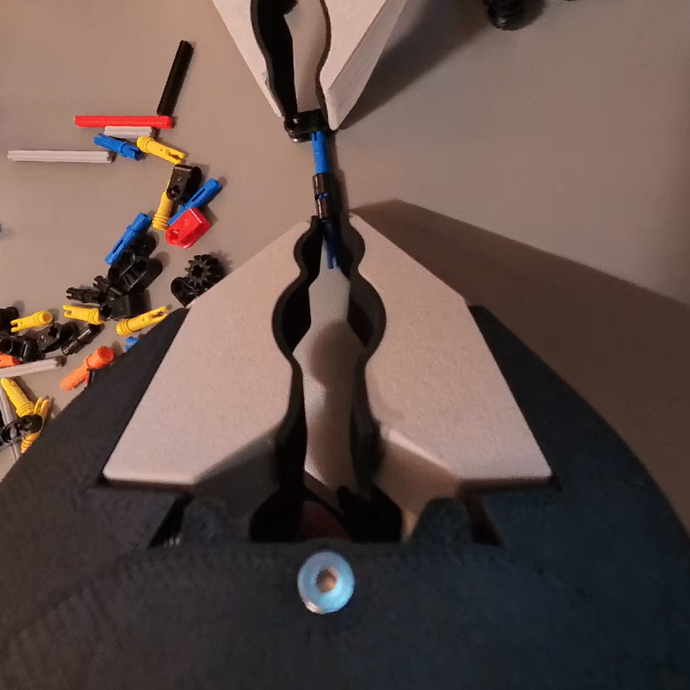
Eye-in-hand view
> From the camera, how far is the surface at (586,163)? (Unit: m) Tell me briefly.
Relative to the camera, the surface at (586,163) sits at a depth of 0.129 m.
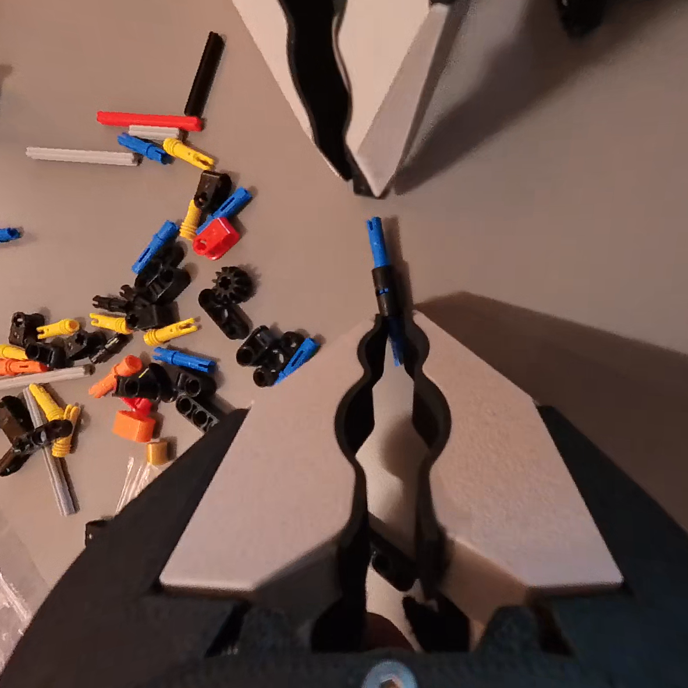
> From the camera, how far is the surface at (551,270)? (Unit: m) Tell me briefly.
Relative to the camera, the surface at (551,270) sits at a depth of 0.137 m.
